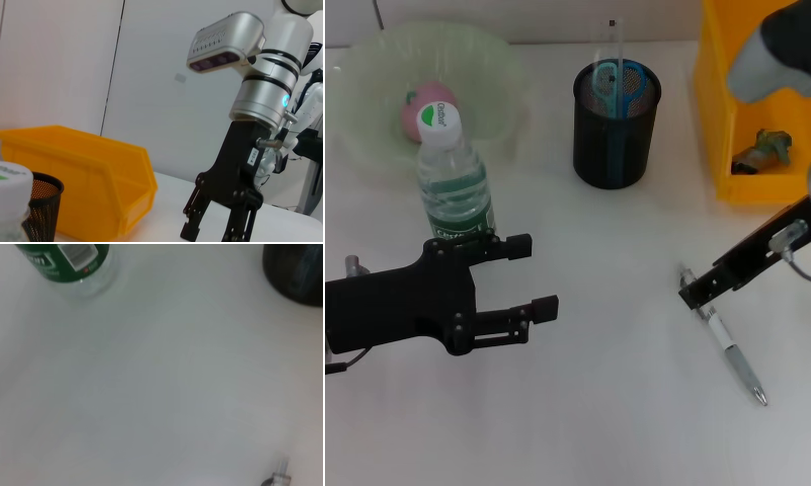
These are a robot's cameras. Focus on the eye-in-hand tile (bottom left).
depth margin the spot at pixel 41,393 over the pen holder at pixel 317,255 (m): 0.07
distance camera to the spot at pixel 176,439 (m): 0.27
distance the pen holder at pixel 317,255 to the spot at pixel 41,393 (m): 0.21
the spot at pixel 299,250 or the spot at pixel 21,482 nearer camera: spot at pixel 299,250
